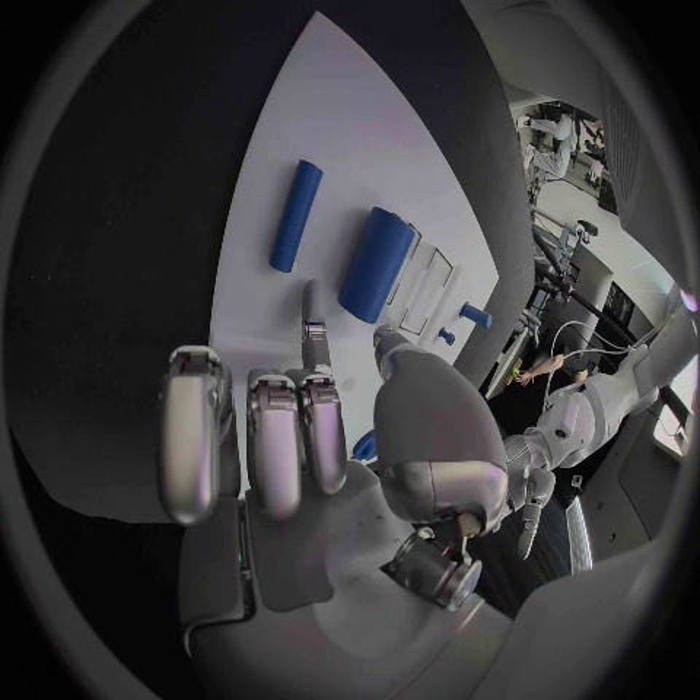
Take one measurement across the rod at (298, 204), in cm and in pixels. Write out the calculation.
Real size ≈ 5.0 cm
Edges: (277, 270), (311, 164)
Apparent size = √((311 − 277)² + (270 − 164)²) = 111 px
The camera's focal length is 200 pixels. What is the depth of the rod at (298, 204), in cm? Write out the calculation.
Depth = focal length × real size ÷ apparent size = 200 × 5.0 ÷ 111 = 9.0 cm
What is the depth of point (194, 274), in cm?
9.3
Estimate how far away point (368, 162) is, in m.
0.11
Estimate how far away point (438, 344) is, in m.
0.26
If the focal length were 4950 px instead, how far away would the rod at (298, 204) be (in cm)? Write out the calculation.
Depth = focal length × real size ÷ apparent size = 4950 × 5.0 ÷ 111 = 223.0 cm
